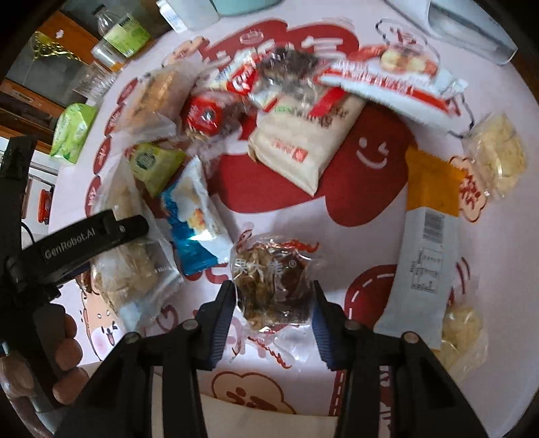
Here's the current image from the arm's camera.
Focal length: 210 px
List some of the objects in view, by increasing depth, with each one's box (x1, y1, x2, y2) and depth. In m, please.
orange and white packet: [374, 148, 465, 350]; 0.091 m
beige snack packet: [249, 95, 365, 196]; 0.131 m
green snack packet: [130, 143, 187, 197]; 0.160 m

